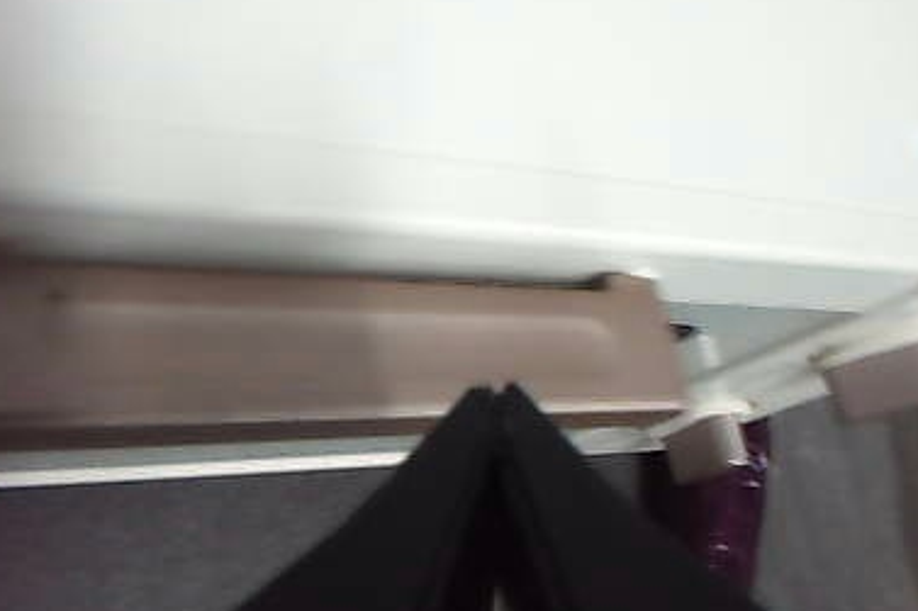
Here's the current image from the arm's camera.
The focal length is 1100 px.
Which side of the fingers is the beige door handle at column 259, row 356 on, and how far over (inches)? Probably 1.4 in left.
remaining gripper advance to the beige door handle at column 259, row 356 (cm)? The beige door handle at column 259, row 356 is 4.3 cm ahead.
